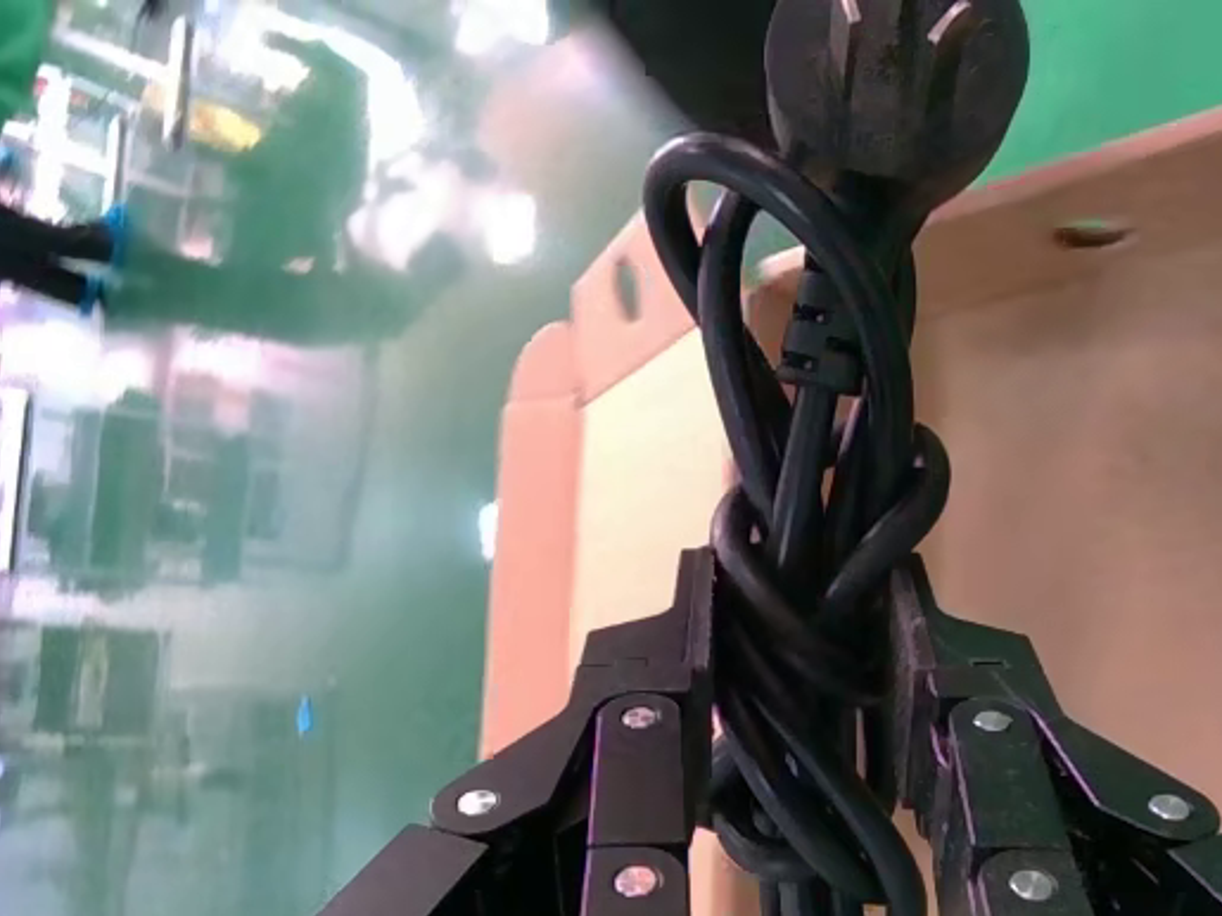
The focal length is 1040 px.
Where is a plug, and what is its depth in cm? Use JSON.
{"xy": [898, 72], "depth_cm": 13.2}
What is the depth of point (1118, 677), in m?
0.257
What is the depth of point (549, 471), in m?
0.444
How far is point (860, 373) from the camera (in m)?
0.150
